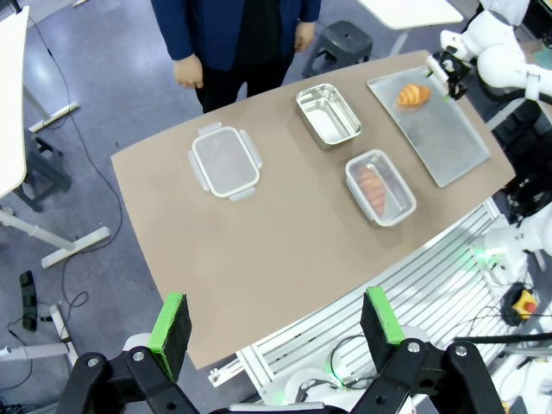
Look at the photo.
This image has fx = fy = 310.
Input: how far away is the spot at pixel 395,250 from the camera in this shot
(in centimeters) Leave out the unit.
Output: 76.6
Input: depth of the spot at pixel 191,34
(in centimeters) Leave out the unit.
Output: 76.7
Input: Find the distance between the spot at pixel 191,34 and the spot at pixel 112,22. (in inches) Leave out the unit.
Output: 82.7
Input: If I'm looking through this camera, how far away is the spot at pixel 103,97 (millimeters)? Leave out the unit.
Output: 1851
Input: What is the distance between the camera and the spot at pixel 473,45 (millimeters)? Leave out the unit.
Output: 599
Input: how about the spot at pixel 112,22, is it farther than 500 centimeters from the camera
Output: no
